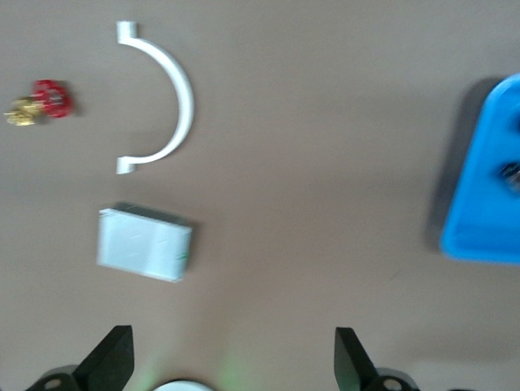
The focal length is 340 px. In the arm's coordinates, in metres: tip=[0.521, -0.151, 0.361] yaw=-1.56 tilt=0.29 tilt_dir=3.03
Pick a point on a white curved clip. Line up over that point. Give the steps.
White curved clip: at (125, 28)
Spot straight below the gripper: (256, 166)
Gap right in the picture ≈ -0.161 m
Gap up in the picture ≈ 0.184 m
Picture right, in the arm's axes = (cos(yaw), sin(yaw)) = (cos(-1.56), sin(-1.56)) = (0.011, -1.000)
Picture up, in the arm's axes = (-sin(yaw), cos(yaw)) = (1.000, 0.011)
Move = gap right · picture right + gap up · picture up = -0.161 · (0.011, -1.000) + 0.184 · (1.000, 0.011) = (0.182, 0.163) m
Target = tip + move = (0.521, -0.151) + (0.182, 0.163) = (0.703, 0.012) m
Length of the move = √(0.182² + 0.163²) = 0.244 m
Already lined up (within 0.02 m)? 0.244 ≥ 0.02, so no
